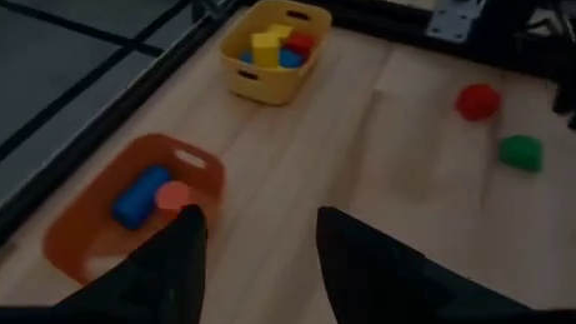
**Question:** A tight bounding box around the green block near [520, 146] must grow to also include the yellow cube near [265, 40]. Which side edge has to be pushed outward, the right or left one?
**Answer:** Left

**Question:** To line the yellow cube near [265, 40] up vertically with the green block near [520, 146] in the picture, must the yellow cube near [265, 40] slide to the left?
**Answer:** No

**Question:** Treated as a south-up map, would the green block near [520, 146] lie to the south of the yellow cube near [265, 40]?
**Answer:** No

